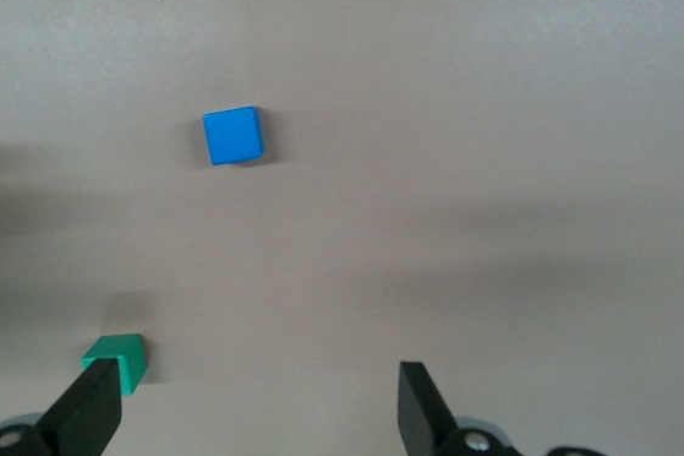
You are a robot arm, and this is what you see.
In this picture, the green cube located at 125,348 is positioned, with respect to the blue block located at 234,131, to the left.
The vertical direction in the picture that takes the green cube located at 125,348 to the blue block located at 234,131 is up.
